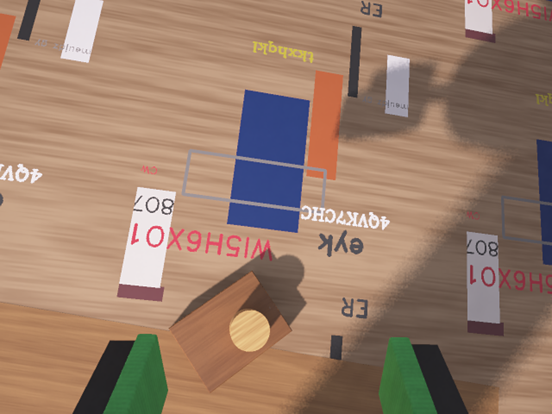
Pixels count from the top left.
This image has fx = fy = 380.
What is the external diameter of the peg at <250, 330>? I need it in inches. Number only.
1
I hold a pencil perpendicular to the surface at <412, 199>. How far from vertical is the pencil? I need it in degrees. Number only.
0
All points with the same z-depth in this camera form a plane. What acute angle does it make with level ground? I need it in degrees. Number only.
15
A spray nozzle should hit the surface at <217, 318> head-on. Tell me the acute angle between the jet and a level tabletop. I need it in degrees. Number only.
90
